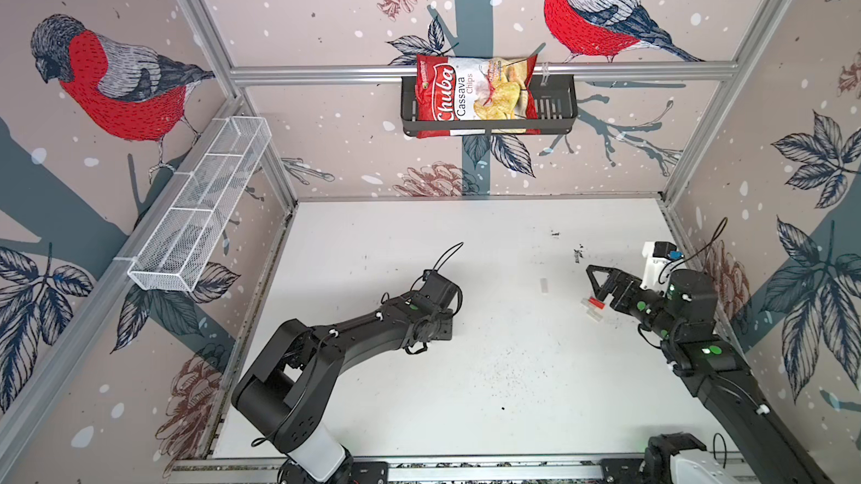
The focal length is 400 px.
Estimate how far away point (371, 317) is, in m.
0.599
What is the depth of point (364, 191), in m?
1.259
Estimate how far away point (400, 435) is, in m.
0.816
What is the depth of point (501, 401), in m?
0.850
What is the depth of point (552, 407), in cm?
84.1
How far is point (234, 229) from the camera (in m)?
0.999
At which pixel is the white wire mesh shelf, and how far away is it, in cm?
(197, 217), 77.1 cm
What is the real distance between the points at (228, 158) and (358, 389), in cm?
59.1
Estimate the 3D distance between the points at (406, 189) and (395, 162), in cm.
10.4
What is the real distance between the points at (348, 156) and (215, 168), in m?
0.371
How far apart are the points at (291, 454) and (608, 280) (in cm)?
54.8
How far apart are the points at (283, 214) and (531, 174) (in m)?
0.791
